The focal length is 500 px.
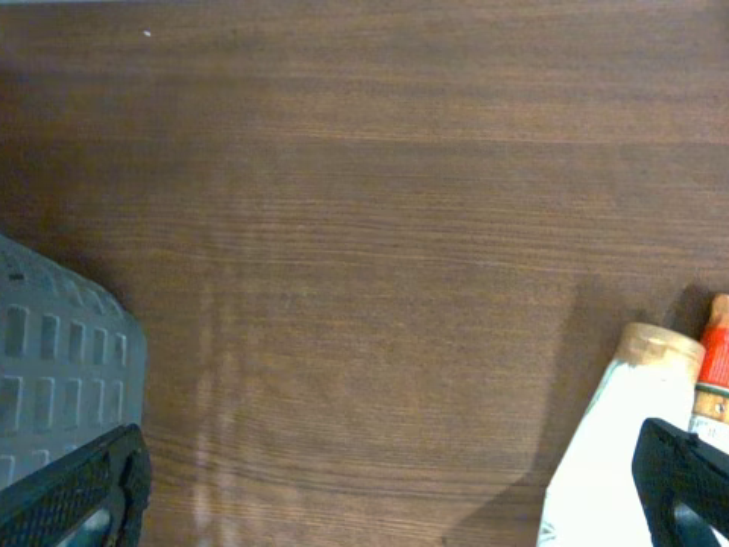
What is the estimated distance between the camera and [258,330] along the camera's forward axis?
1.273 feet

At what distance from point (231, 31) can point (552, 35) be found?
0.29m

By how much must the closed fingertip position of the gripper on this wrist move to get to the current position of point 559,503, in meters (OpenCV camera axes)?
(0.118, 0.112, 0.208)

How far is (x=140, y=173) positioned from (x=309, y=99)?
0.16 meters

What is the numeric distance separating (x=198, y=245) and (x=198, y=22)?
22.3 cm

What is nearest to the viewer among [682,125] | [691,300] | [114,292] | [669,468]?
[669,468]

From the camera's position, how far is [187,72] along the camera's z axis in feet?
1.52

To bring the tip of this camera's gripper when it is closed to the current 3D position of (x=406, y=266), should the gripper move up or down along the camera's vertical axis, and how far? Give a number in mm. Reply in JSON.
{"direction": "up", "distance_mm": 39}

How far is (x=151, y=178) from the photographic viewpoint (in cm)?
44.1

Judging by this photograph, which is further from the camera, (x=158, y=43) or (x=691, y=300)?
(x=158, y=43)

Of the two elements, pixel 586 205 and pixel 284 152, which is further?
pixel 284 152

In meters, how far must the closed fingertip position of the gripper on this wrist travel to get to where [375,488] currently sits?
0.27

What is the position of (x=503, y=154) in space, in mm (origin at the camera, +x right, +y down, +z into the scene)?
(111, -95, 388)

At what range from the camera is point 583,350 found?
341 millimetres

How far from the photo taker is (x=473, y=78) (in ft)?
1.34

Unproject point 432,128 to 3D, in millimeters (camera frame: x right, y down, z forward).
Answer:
(56, -120, 405)

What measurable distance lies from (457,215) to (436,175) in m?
0.04

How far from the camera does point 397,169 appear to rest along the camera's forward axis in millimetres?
401

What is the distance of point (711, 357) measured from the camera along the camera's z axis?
30.2cm

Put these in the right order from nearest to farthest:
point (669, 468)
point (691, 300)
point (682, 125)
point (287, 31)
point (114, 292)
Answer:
point (669, 468)
point (691, 300)
point (682, 125)
point (114, 292)
point (287, 31)

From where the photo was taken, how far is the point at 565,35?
404 mm

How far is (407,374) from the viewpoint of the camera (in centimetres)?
35.9

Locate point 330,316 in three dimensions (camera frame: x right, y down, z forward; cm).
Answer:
(-2.6, 3.3, 38.1)

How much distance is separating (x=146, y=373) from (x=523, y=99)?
0.37 m

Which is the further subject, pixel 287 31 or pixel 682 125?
pixel 287 31

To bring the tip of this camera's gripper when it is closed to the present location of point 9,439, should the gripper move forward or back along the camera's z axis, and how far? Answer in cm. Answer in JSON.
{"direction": "forward", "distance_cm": 15.2}

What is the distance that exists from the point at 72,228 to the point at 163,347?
5.60 inches
